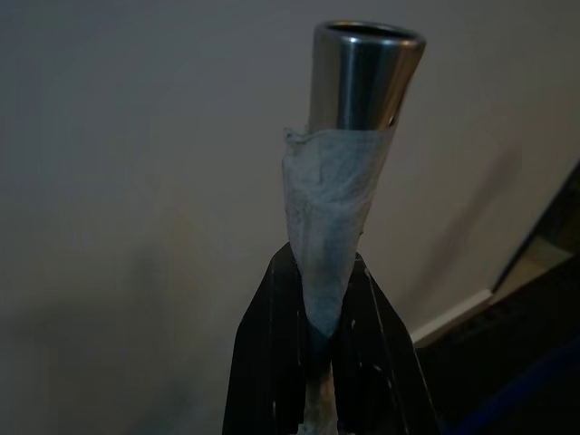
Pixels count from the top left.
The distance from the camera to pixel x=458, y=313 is 76.9cm.
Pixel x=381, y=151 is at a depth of 6.1cm.
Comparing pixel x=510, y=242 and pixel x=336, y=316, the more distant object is pixel x=510, y=242.
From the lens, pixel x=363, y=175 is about 6.1cm away.
